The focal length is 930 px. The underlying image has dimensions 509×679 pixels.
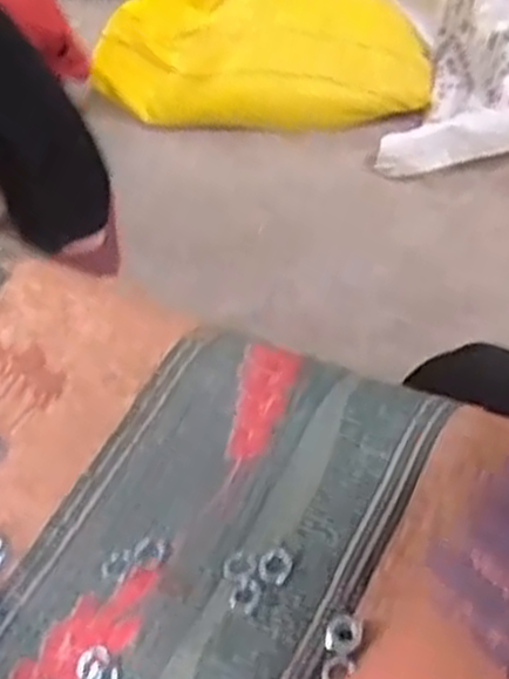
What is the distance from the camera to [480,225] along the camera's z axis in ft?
4.170

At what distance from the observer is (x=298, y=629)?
0.364m

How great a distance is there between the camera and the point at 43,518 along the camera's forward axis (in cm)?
41.8

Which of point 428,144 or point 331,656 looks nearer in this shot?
point 331,656

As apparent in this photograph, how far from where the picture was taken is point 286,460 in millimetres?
413

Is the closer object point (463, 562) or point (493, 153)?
point (463, 562)

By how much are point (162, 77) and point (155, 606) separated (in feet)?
3.997

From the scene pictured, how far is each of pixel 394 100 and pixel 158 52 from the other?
37.4cm

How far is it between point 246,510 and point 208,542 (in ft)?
0.069

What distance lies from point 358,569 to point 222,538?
58 mm

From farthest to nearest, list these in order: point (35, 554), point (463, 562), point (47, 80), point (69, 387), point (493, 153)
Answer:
point (493, 153), point (47, 80), point (69, 387), point (35, 554), point (463, 562)

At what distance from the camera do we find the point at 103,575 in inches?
15.46

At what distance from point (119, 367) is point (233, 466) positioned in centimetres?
8.6

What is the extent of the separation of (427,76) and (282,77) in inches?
8.98

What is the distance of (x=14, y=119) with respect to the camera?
3.664 ft

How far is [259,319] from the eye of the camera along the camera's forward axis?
3.896ft

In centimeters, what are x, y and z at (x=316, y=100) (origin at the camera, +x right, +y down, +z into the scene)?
(9.8, -38.2, 147.6)

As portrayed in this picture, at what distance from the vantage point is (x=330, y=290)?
3.859 ft

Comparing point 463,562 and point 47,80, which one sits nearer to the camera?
point 463,562

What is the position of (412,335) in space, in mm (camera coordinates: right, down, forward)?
(194, -4, 1145)

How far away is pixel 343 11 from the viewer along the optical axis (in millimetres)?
1474

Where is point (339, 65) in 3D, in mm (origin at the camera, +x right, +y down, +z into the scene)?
(133, -429, 1446)

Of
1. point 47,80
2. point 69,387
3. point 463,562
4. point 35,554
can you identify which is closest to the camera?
point 463,562
